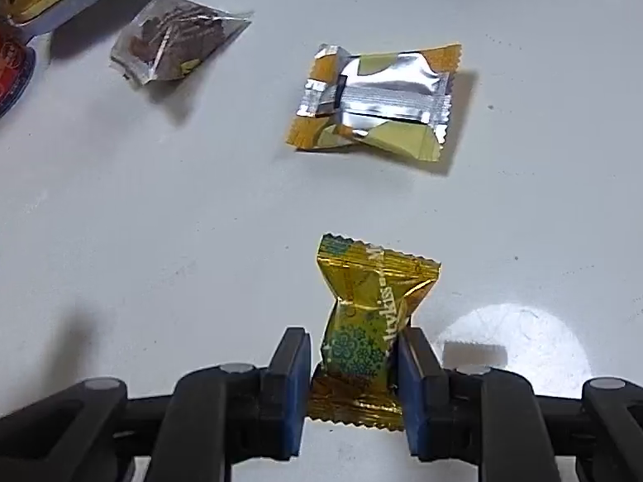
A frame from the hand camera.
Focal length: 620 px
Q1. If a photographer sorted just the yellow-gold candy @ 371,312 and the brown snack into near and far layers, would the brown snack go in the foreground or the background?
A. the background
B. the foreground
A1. A

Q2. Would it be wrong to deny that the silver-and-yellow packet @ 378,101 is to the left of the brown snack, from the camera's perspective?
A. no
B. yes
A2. A

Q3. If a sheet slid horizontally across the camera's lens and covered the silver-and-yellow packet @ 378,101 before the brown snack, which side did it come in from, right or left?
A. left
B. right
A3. B

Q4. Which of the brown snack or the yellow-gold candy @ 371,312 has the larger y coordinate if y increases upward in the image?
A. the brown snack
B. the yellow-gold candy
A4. A

